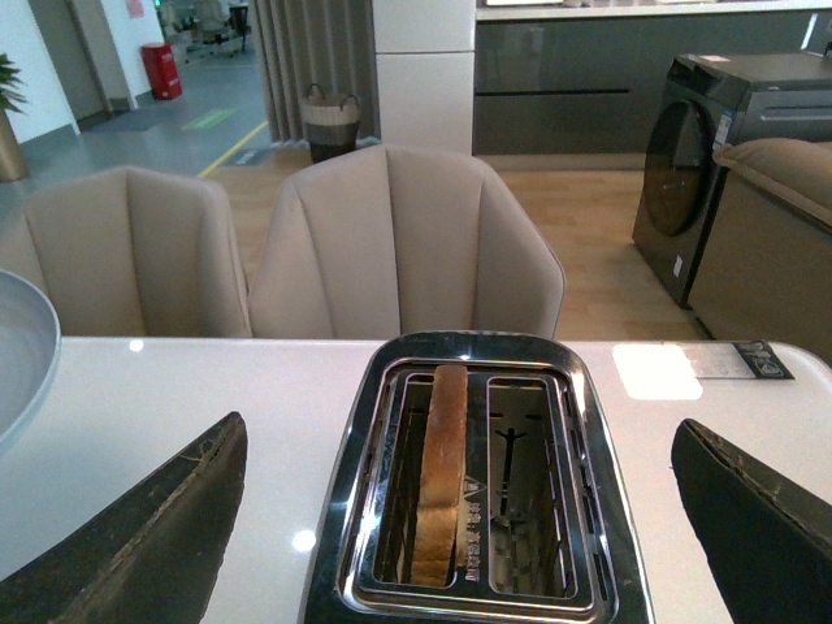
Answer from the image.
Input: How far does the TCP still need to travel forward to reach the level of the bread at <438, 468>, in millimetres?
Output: 97 mm along the approach axis.
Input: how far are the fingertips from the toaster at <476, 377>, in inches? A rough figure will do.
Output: 10 in.
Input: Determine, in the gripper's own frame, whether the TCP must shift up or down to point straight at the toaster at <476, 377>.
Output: Shift down.
